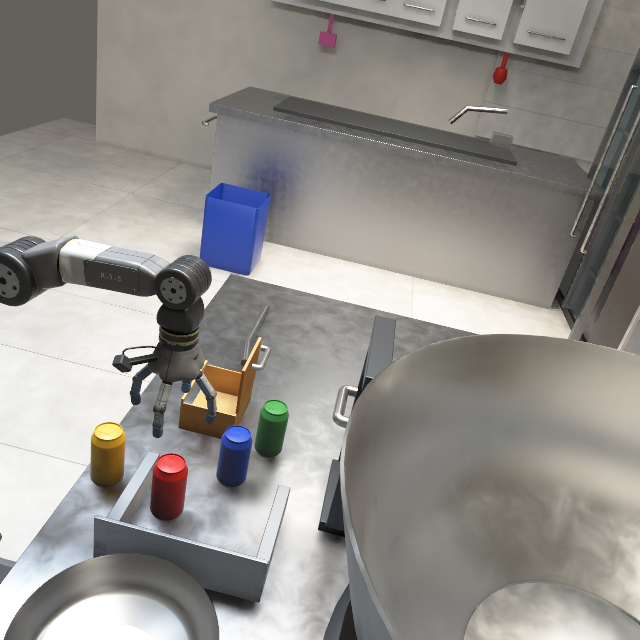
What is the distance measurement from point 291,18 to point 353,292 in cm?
275.0

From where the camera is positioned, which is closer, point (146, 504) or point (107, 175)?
point (146, 504)

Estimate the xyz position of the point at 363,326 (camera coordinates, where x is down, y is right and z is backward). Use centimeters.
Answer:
(2.0, 13.6, -188.2)

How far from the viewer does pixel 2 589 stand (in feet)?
3.02

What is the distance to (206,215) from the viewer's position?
390.7cm

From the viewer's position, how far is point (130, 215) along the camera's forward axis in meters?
4.60

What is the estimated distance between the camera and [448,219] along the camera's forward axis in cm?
436.5

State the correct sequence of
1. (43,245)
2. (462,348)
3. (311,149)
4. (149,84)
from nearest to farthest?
(43,245) → (462,348) → (311,149) → (149,84)

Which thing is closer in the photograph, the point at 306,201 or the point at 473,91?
the point at 306,201

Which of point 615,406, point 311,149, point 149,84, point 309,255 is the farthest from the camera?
point 149,84

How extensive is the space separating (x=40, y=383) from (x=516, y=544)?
2.30 meters

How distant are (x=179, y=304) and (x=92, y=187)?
179.68 inches

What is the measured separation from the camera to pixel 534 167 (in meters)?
4.41

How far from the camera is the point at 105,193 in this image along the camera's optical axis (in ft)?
16.09

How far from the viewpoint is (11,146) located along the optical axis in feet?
18.00

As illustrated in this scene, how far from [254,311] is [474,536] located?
1.02 m

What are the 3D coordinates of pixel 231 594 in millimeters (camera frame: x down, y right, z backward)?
(446, -144, -981)

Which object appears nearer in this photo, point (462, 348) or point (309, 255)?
point (462, 348)

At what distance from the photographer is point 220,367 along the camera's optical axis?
1.54 meters

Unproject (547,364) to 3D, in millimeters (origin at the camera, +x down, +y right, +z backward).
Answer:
(78, 399, -1060)

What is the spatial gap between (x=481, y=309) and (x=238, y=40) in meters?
3.29

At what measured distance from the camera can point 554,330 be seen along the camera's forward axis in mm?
4241

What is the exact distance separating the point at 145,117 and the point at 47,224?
85.37 inches
